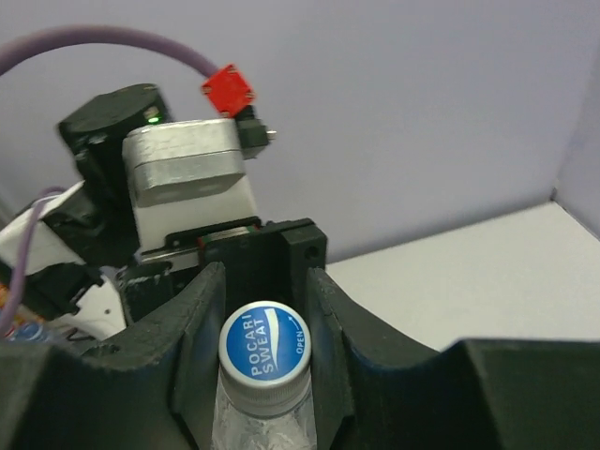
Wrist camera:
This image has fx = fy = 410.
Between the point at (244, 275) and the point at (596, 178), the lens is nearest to the point at (244, 275).
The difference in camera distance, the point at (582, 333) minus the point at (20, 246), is 0.296 m.
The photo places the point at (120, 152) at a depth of 0.215 m.
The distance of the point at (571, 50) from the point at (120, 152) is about 0.770 m.
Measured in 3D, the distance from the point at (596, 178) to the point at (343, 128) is 0.495 m.
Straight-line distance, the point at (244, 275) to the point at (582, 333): 0.713 m.
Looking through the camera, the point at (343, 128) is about 0.692 m away.
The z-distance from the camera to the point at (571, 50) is 0.696 m.
